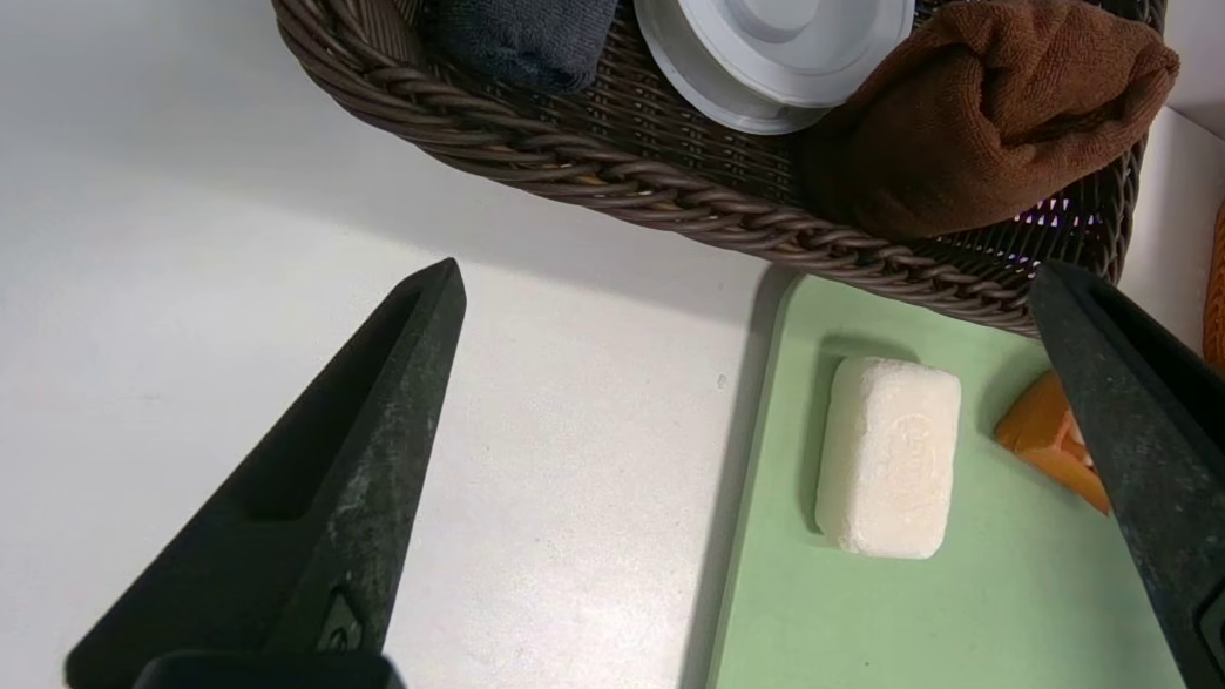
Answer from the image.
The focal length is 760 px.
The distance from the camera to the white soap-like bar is 32.8 cm.
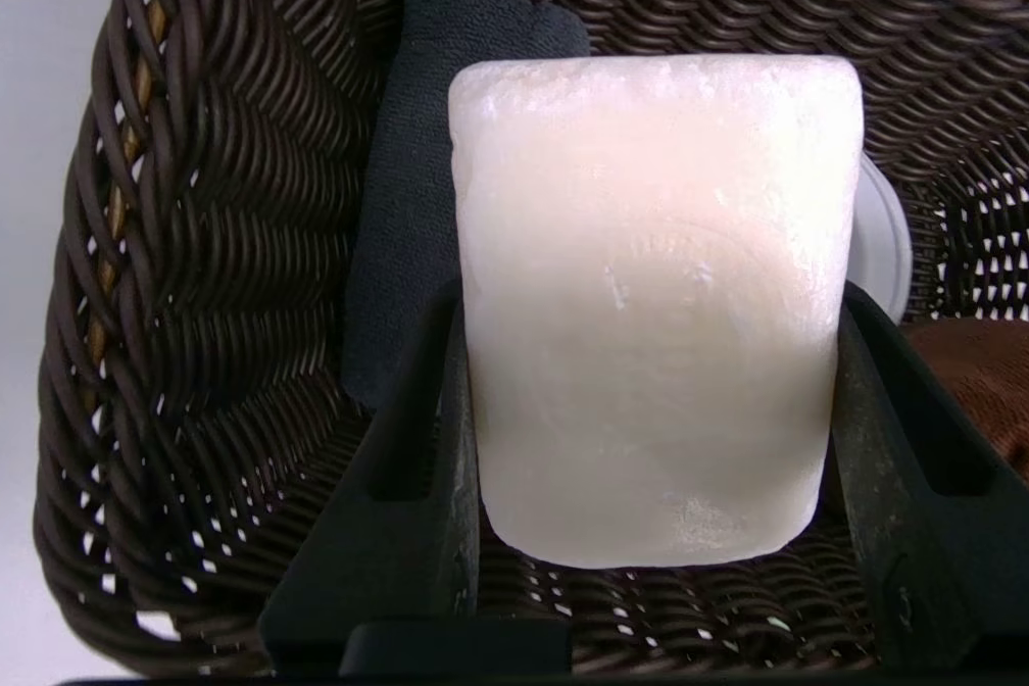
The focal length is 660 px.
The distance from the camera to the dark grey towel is 18.7 cm.
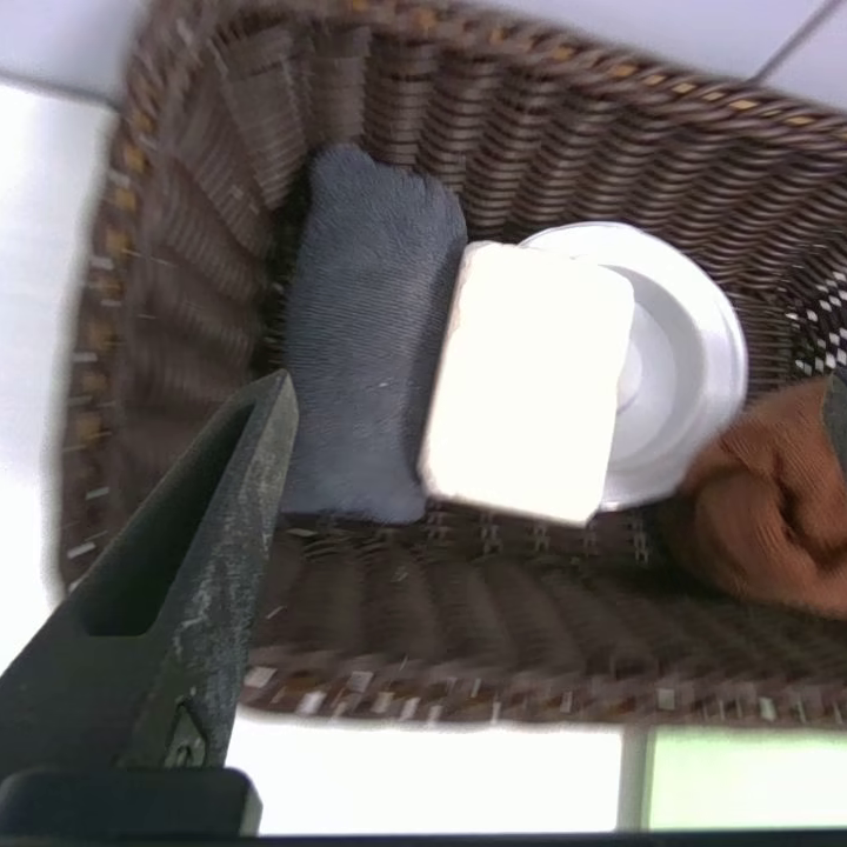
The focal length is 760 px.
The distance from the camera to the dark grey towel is 25.4 cm.
